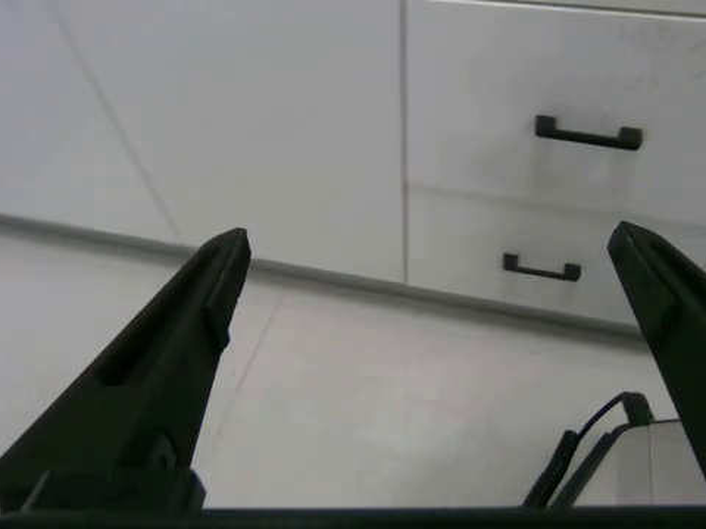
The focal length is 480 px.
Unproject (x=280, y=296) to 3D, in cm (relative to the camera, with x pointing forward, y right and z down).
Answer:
(83.9, -12.1, 5.5)

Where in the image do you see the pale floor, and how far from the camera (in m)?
(356, 384), 0.726 m

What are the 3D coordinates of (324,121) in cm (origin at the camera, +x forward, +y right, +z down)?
(55.3, -3.1, -16.0)

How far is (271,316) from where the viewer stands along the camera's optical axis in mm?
816

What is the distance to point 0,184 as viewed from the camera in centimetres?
84.2

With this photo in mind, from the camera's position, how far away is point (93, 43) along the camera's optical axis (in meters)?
0.572

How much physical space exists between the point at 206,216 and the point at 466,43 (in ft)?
1.520

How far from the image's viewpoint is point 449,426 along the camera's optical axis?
0.671 meters

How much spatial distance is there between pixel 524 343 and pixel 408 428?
22.8 cm

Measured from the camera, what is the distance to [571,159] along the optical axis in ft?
1.617

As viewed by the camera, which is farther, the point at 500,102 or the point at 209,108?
the point at 209,108

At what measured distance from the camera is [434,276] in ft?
2.274

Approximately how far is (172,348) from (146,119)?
0.621 meters

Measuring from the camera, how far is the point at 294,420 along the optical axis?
70.2 centimetres

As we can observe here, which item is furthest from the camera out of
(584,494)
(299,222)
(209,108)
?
(299,222)

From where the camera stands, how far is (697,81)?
0.402 metres

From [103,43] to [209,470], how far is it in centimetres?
54.4

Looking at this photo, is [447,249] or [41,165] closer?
[447,249]
